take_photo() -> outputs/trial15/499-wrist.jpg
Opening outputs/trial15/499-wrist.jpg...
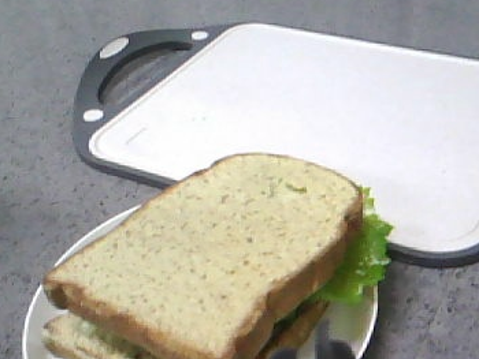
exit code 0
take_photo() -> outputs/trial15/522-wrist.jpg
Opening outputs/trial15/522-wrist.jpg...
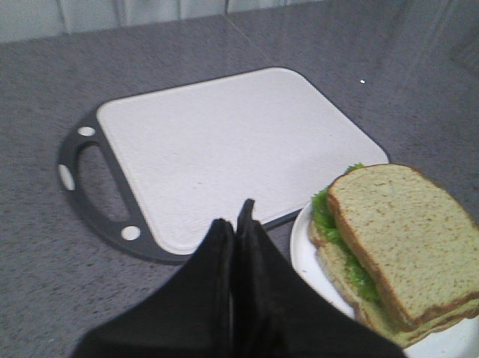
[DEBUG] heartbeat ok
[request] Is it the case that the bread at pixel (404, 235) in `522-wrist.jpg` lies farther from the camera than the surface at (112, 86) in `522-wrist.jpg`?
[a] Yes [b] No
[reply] b
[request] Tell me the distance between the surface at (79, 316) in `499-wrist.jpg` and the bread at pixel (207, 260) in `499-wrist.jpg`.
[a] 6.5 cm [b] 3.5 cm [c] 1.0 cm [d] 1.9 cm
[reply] a
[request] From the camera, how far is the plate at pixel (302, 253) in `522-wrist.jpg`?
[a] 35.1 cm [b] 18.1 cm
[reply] a
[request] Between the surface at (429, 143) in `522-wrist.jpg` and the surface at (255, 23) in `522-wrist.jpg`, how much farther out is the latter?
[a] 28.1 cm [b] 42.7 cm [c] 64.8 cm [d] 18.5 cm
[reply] d
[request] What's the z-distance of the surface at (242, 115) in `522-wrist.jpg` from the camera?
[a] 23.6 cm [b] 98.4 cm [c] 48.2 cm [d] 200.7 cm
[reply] c
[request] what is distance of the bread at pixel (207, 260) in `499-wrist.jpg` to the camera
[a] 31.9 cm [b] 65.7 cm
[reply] a
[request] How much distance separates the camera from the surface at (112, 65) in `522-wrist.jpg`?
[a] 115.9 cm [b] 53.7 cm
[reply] b
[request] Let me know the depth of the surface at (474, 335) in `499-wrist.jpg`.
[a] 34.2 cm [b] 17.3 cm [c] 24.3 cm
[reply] a
